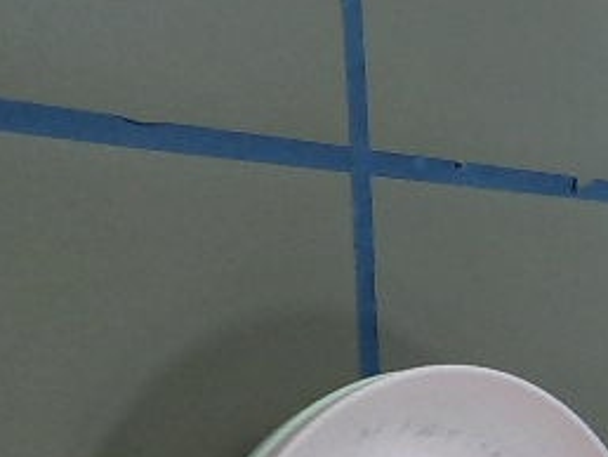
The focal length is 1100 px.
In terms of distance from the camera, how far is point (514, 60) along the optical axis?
1.570 ft

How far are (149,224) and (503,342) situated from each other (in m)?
0.166

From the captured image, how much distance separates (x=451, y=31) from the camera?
457 millimetres

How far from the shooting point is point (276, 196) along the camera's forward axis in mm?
388

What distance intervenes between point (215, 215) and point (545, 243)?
0.545ft

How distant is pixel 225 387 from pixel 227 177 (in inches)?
2.81

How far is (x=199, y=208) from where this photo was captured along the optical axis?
367 mm

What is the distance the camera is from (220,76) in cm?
38.1

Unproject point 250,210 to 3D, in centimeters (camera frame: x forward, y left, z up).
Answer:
(38.0, 1.8, 0.6)

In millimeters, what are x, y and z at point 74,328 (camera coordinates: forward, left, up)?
(330, 70, -31)

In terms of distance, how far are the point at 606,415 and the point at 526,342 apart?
5.5cm

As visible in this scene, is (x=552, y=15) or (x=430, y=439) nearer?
(x=430, y=439)

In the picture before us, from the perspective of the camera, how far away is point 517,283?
0.459 meters

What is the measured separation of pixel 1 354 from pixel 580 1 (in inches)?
12.67

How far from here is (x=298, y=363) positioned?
15.05 inches

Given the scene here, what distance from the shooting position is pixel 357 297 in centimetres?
40.4

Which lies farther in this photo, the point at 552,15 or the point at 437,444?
the point at 552,15

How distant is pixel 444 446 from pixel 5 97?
188 mm

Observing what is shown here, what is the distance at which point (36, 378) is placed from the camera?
0.320 m

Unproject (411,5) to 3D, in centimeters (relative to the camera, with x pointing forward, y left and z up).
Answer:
(44.4, -4.2, 8.8)
